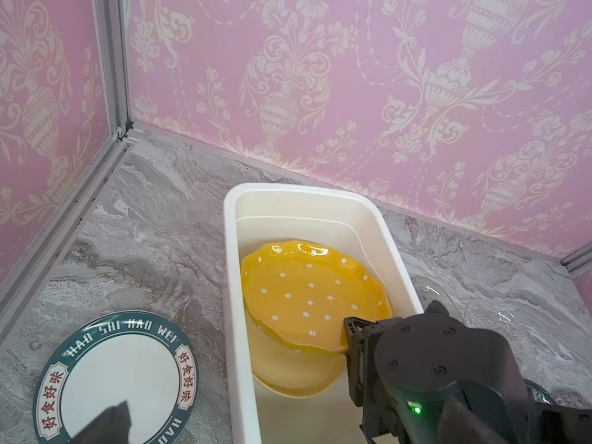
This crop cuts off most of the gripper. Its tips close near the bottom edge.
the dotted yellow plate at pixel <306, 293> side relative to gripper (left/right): Right.
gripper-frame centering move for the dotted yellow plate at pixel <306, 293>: 3.3 cm right, 16.2 cm down.
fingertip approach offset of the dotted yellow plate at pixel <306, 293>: 28.4 cm.
